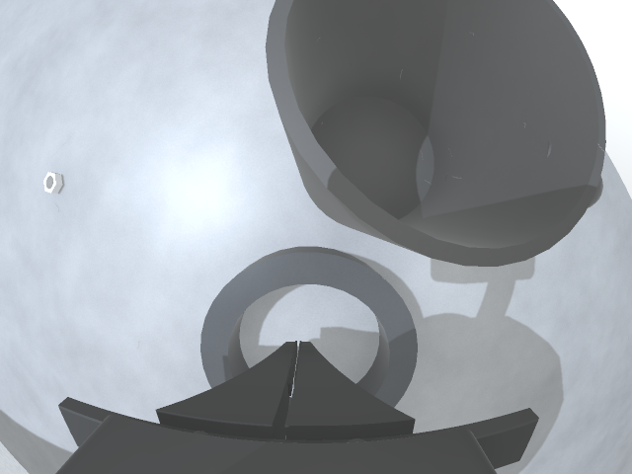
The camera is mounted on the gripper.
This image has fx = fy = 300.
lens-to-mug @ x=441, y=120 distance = 12.2 centimetres
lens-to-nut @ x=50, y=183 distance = 14.5 centimetres
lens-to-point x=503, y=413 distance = 16.1 centimetres
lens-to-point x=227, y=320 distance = 12.9 centimetres
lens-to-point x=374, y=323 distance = 15.4 centimetres
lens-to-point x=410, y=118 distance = 14.3 centimetres
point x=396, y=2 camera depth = 6.5 centimetres
